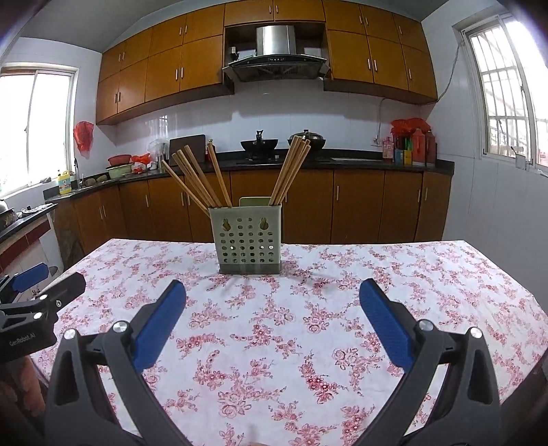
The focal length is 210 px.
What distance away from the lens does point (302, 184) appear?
1.508m

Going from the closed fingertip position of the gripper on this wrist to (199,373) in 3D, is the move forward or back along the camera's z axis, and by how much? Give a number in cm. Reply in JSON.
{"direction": "forward", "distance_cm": 7.2}

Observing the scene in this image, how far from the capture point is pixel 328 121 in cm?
184.5

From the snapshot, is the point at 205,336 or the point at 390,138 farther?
the point at 390,138

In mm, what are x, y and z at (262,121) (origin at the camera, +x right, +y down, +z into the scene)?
(-105, -999, 1889)

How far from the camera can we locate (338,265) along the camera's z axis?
0.446 m

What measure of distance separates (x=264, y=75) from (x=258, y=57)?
347 millimetres

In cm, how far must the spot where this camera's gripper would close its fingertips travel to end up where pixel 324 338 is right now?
19.2

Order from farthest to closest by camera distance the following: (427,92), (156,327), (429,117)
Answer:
(429,117), (427,92), (156,327)

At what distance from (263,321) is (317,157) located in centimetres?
168.3

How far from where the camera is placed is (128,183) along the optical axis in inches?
61.69

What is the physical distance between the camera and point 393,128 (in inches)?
68.28

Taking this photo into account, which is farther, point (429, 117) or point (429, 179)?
point (429, 117)

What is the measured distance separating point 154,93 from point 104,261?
5.949ft

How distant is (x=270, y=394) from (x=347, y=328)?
149 millimetres

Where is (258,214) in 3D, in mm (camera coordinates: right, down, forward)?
(-27, -17, 375)

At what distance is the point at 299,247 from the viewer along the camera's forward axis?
21.05 inches

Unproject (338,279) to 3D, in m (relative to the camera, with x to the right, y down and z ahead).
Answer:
(0.130, 0.110, 0.394)

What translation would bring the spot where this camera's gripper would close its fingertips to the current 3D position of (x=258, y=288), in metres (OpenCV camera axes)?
(-0.029, 0.082, 0.249)

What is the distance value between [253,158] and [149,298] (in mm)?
1557

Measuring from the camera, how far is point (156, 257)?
1.562 feet

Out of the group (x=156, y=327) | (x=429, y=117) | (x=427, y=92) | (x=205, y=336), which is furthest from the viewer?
(x=429, y=117)

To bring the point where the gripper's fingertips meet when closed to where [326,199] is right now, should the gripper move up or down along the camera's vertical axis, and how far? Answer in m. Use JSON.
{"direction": "up", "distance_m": 0.222}

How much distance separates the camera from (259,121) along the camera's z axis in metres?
1.893

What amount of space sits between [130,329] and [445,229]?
2.235m

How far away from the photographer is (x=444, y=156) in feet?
4.694

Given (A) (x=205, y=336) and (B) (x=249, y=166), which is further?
(B) (x=249, y=166)
